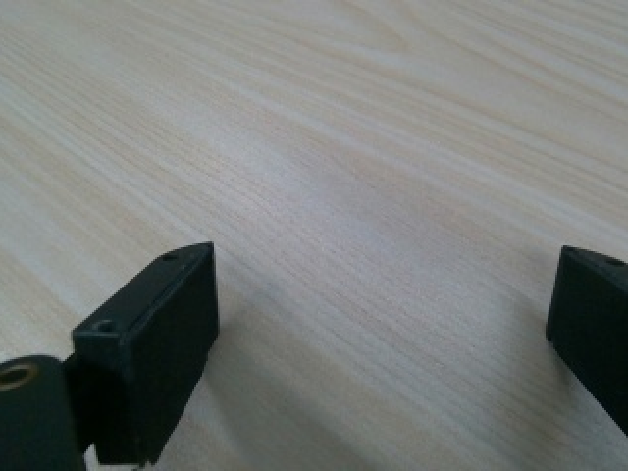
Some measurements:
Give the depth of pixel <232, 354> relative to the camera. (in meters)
0.106 m
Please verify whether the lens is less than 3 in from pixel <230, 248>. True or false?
False
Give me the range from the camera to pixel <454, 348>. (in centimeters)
10.3 cm
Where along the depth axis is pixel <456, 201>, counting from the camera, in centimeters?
12.2 cm
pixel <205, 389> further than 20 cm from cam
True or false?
False
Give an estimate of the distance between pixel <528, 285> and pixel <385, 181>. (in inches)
1.9 in
